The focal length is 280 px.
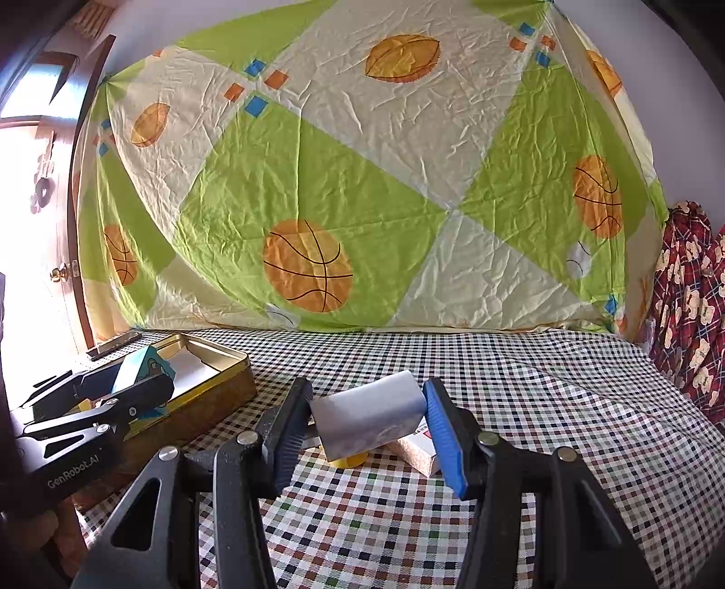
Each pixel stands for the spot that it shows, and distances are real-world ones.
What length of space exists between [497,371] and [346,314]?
0.849 feet

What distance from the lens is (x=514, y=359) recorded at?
0.358m

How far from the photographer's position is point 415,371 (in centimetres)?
36.3

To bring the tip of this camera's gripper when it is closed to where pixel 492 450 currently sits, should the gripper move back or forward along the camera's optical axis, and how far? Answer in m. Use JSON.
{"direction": "back", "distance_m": 0.061}

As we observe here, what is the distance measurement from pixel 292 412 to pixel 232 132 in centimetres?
51.8

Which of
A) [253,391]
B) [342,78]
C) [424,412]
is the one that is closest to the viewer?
[424,412]

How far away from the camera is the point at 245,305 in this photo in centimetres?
50.8

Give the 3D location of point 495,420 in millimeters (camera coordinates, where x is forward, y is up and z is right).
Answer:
(248, -111, 133)

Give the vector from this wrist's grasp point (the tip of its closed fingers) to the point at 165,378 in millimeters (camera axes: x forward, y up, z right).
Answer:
(8, -5, -126)

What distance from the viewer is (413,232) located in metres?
0.417

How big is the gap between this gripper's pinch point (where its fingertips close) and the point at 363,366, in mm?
259

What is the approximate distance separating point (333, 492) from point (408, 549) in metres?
0.076

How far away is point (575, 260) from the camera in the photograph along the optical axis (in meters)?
0.389

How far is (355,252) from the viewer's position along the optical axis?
43.5cm

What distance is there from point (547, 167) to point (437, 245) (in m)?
0.252

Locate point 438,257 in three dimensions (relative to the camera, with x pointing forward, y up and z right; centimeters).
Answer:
(42.4, 8.6, 11.5)

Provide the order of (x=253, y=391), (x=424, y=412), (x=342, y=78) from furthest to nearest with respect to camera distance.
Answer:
(x=342, y=78), (x=253, y=391), (x=424, y=412)

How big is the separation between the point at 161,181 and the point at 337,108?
0.390 metres

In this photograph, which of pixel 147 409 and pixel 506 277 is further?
pixel 506 277

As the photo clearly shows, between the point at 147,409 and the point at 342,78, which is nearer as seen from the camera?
the point at 147,409

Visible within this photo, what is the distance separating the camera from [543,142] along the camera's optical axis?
34.2 centimetres

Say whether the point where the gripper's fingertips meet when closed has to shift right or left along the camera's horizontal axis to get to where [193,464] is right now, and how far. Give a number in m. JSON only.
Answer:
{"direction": "left", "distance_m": 0.054}

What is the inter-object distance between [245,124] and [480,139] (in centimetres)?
40.8

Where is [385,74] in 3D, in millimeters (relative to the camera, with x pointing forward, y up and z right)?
(343, 401, 34)

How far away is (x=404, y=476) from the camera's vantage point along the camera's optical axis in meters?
0.196

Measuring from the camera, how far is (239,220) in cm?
43.6

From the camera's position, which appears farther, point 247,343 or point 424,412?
point 247,343
